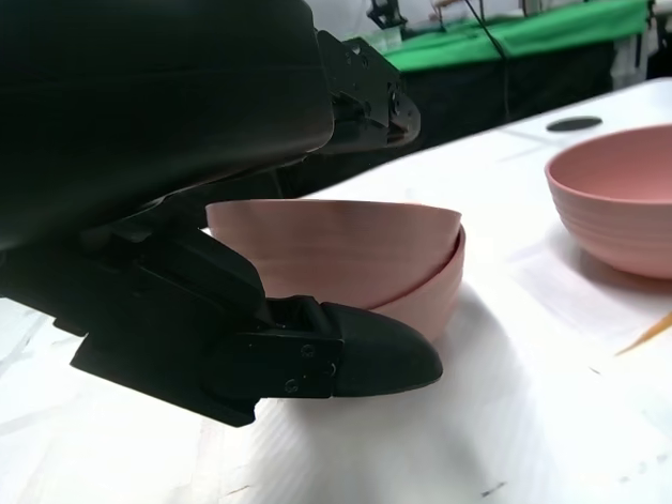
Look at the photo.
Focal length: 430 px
<question>What's the straight distance from point x=464, y=40 over to point x=319, y=362 (cm)? Tell me briefly.</question>
<answer>Approximately 93.2 centimeters.</answer>
<question>Which one is deeper in the image, point x=317, y=480 or point x=277, y=111? Tell me briefly.</question>
<answer>I'd go with point x=317, y=480.</answer>
<question>How much more distant from the viewpoint is point x=554, y=244 than point x=652, y=203 (cm)? Tell me briefly.</question>
<answer>Estimated 10.0 centimeters.</answer>
<question>What's the camera depth reading for point x=319, y=362 (cm)? Tell me briefly.</question>
<answer>Estimated at 10.0 centimeters.</answer>
<question>Work out how far point x=55, y=332 is from the camera's viewpoint. I need it in cm. Tell me briefly.</question>
<answer>It's about 36.3 centimeters away.</answer>
